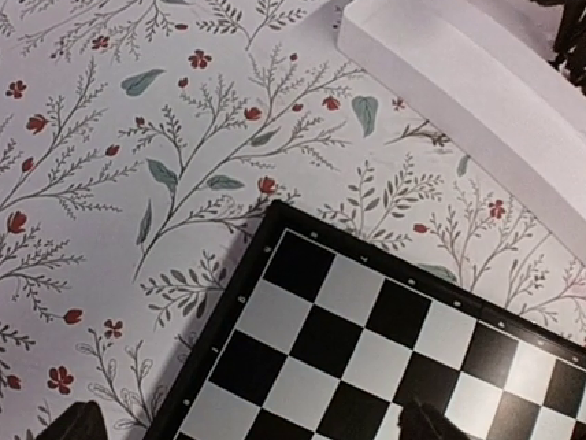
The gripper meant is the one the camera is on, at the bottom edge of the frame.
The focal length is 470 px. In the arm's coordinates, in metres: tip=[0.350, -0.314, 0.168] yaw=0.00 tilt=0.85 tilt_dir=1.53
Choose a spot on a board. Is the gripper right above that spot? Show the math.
Board: at (274, 432)
Spot straight below the gripper: (242, 402)
Offset right in the picture ≈ 0.017 m
Offset up in the picture ≈ -0.016 m
Picture right, in the arm's axes = (cos(yaw), sin(yaw)) = (cos(0.00), sin(0.00)) = (1.000, 0.000)
Picture up, in the arm's axes = (-sin(yaw), cos(yaw)) = (0.000, 1.000)
Move = offset right × picture right + offset up × picture up = 0.017 × (1.000, 0.000) + (-0.016) × (0.000, 1.000) = (0.017, -0.016) m
Goal = tip + move = (0.350, -0.314) + (0.017, -0.016) = (0.367, -0.330) m
Distance to move = √(0.017² + (-0.016)²) = 0.023 m
Lined up (within 0.02 m)? 0.023 ≥ 0.02, so no
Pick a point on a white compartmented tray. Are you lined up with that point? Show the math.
White compartmented tray: at (460, 51)
Spot straight below the gripper: (242, 402)
Offset right in the picture ≈ 0.176 m
Offset up in the picture ≈ 0.249 m
Picture right, in the arm's axes = (cos(yaw), sin(yaw)) = (cos(0.00), sin(0.00)) = (1.000, 0.000)
Picture up, in the arm's axes = (-sin(yaw), cos(yaw)) = (0.000, 1.000)
Move = offset right × picture right + offset up × picture up = 0.176 × (1.000, 0.000) + 0.249 × (0.000, 1.000) = (0.176, 0.249) m
Goal = tip + move = (0.350, -0.314) + (0.176, 0.249) = (0.526, -0.065) m
Distance to move = √(0.176² + 0.249²) = 0.305 m
Lined up (within 0.02 m)? 0.305 ≥ 0.02, so no
